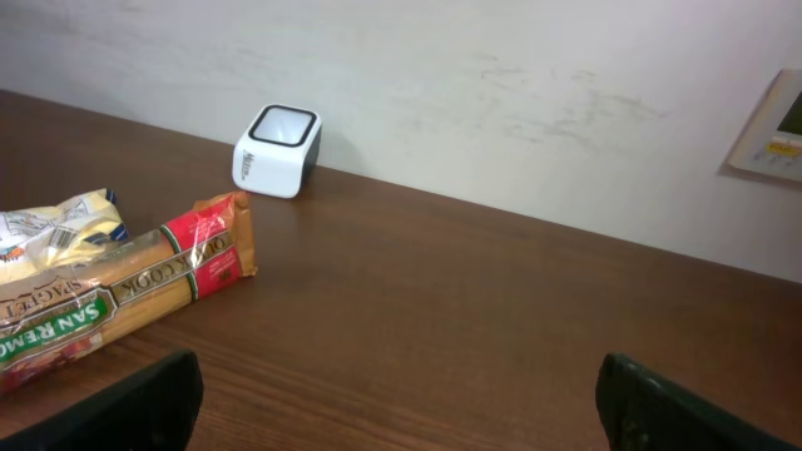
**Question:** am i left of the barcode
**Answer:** No.

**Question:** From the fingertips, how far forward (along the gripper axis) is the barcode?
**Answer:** Around 20.0 centimetres forward.

